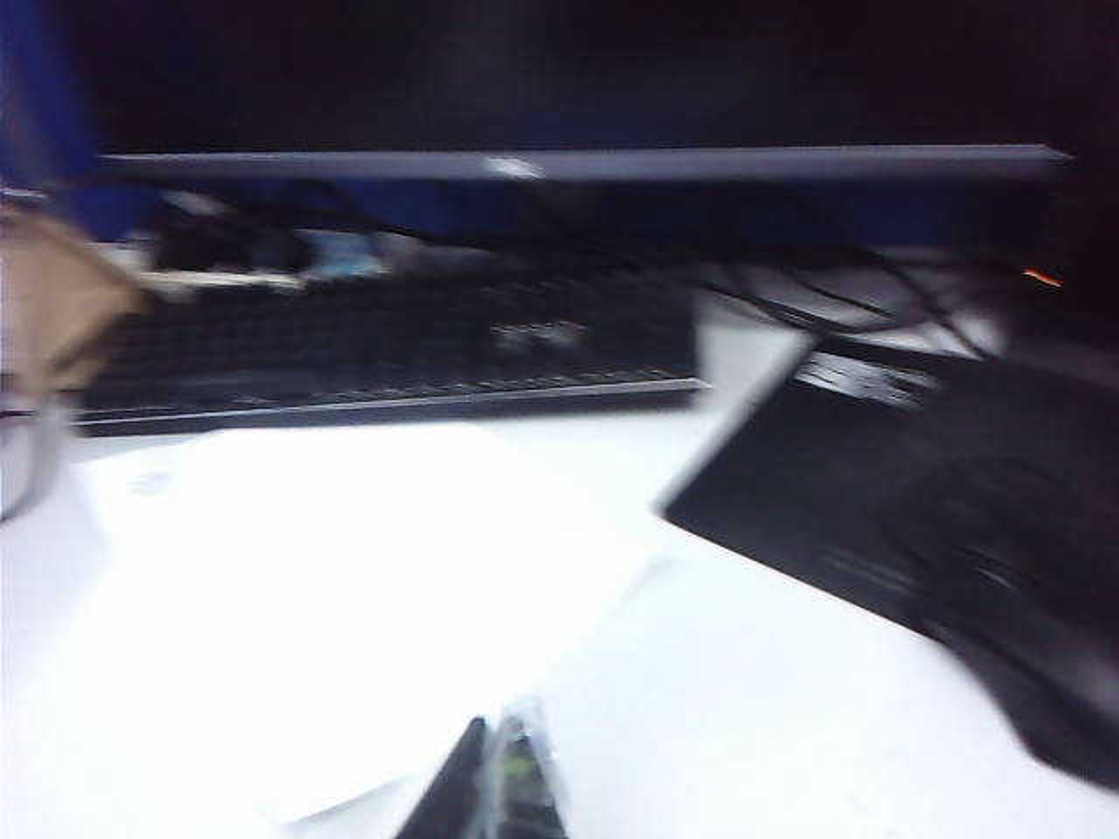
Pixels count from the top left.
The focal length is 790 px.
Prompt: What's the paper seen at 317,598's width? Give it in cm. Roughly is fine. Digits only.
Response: 28

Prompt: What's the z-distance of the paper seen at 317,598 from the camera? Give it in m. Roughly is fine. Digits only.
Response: 0.42

